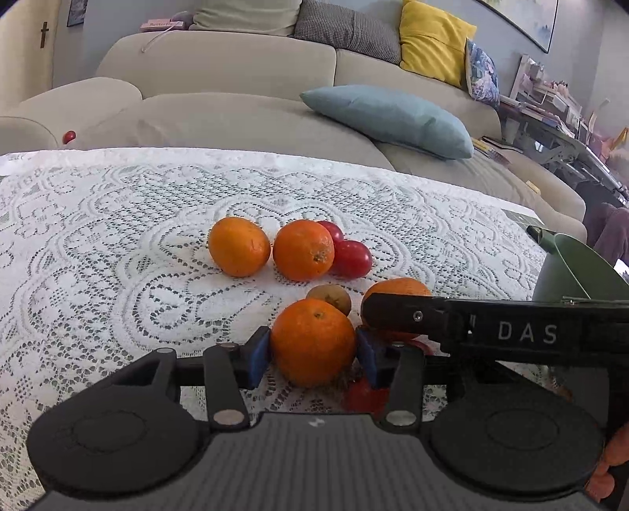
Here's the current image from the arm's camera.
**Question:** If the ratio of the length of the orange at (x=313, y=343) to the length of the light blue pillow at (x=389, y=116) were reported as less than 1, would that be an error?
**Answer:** no

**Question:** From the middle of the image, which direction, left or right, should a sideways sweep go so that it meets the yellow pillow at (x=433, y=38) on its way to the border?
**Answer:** right

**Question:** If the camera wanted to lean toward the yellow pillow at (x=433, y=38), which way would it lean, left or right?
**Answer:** right

